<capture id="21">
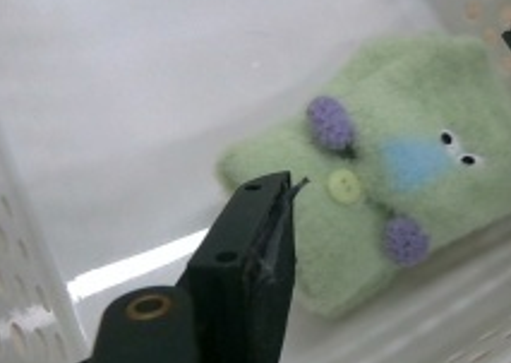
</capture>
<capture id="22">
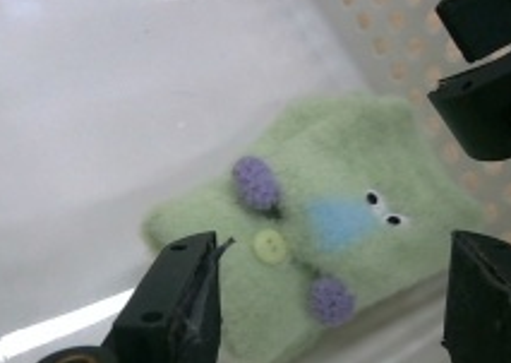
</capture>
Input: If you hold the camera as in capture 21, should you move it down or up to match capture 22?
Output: up
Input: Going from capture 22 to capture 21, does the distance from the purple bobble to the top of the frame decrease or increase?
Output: decrease
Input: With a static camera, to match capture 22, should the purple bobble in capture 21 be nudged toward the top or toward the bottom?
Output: toward the bottom
